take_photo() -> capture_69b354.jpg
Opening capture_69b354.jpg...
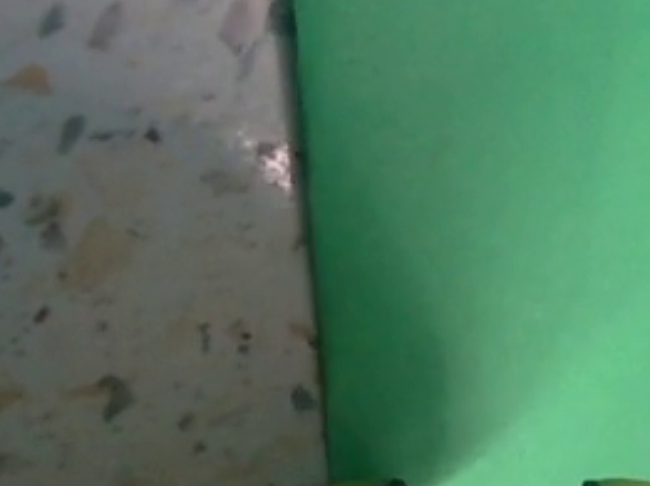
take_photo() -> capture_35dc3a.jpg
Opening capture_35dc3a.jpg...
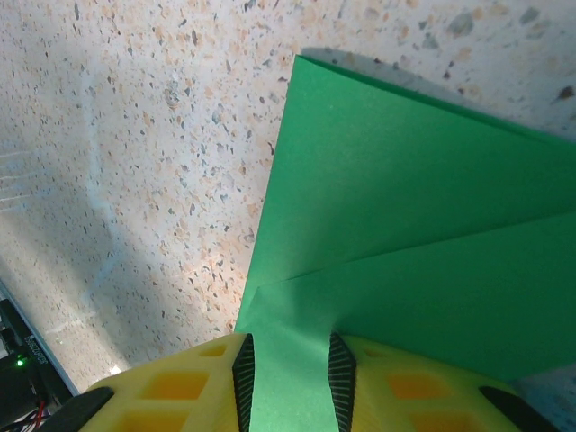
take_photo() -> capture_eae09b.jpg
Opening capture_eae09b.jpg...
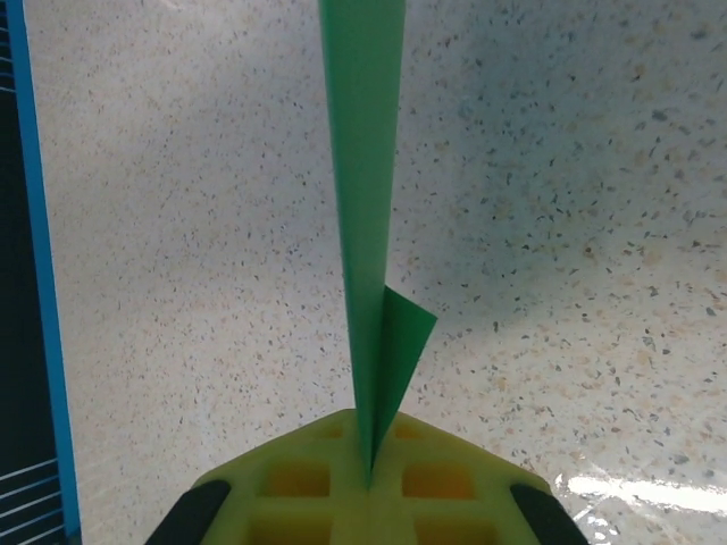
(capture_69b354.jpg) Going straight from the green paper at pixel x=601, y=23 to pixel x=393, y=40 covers 2.5 cm.
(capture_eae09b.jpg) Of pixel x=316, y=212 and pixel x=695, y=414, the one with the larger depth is pixel x=316, y=212.
